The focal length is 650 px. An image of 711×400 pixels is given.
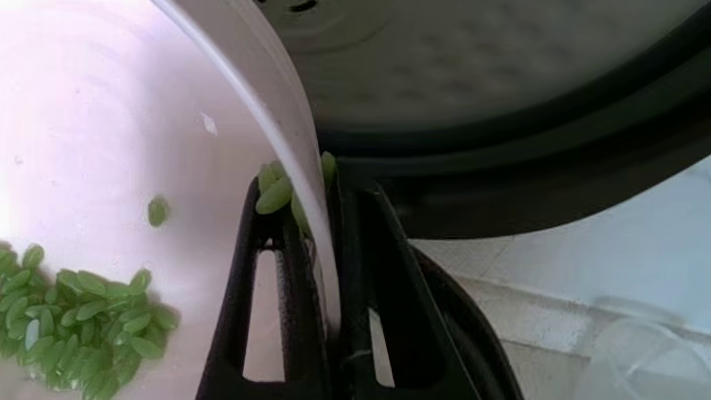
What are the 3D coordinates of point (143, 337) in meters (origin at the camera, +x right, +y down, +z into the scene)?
(-0.057, 0.037, 0.169)

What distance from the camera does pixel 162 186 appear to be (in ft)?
0.510

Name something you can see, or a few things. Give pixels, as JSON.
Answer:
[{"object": "clear plastic cup", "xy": [645, 384]}]

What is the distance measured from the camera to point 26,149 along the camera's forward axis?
0.153 metres

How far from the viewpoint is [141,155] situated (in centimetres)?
15.2

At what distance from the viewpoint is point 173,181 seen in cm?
15.5

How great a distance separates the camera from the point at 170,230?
0.161 meters

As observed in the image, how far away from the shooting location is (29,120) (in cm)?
14.9

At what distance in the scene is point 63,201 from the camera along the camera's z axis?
159 millimetres

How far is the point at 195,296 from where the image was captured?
16.8cm

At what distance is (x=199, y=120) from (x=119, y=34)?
0.084ft

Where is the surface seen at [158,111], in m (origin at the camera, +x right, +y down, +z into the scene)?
(-0.046, -0.020, 0.147)
